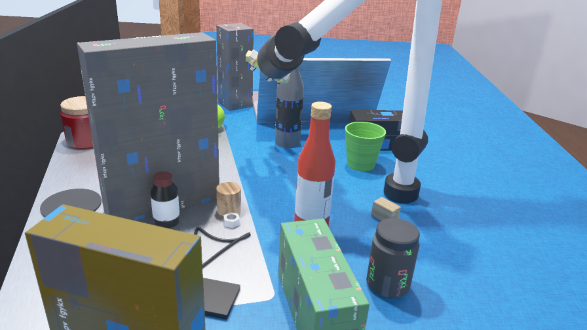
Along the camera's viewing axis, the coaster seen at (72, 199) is 35 inches out.
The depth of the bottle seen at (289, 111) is 42 inches.
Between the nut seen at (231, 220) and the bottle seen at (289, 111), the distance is 13 inches.
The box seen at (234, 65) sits 49 inches from the camera.
